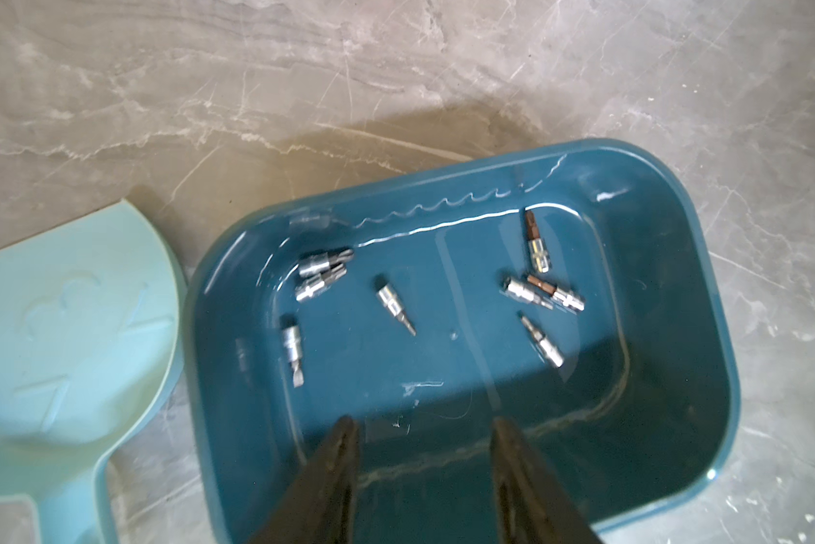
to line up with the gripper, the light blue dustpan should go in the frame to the right.
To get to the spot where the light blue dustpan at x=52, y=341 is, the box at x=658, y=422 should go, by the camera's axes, 35 cm left, 4 cm up and 1 cm forward.
